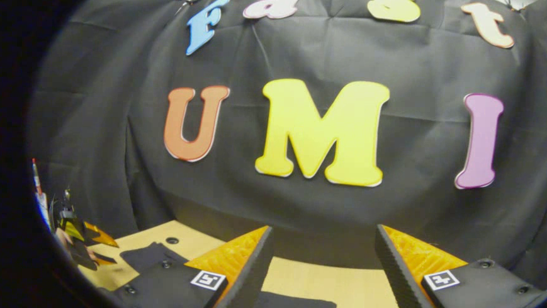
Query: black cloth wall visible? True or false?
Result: True.
